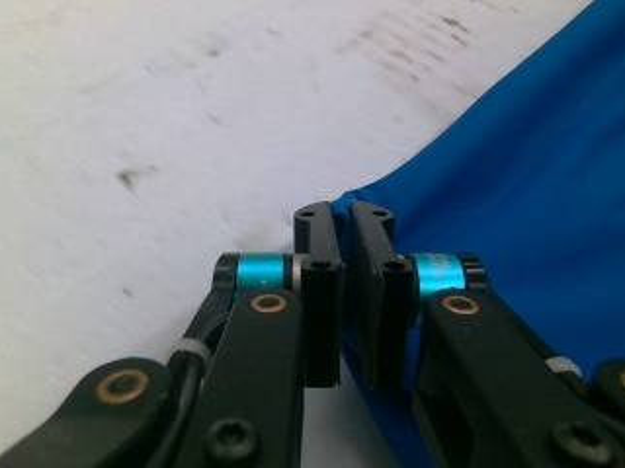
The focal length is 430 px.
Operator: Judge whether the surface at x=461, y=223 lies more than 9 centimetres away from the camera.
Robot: yes
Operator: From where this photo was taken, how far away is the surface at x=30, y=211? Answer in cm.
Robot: Around 13.6 centimetres.
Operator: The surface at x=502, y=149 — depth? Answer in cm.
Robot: Around 17.0 centimetres.
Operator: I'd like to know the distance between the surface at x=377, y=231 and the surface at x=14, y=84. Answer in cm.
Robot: I get 16.0 centimetres.
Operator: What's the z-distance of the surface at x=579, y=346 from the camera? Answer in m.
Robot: About 0.120 metres from the camera.
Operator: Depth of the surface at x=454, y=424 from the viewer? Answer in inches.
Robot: Roughly 2.8 inches from the viewpoint.
